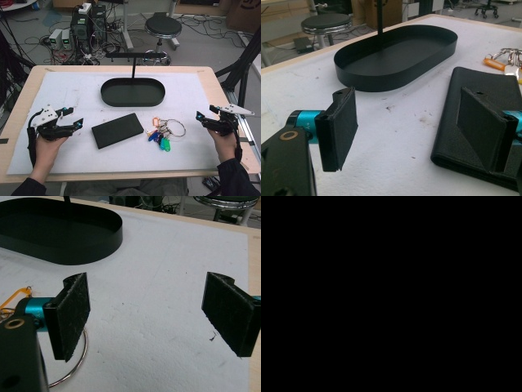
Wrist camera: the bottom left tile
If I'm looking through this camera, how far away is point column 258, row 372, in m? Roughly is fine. 0.16
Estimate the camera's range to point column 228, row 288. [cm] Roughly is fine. 8
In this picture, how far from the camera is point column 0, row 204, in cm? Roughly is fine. 38
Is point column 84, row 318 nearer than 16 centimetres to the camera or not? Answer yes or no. Yes
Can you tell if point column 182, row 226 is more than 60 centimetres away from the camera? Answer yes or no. No
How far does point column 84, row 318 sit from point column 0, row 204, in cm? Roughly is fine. 42
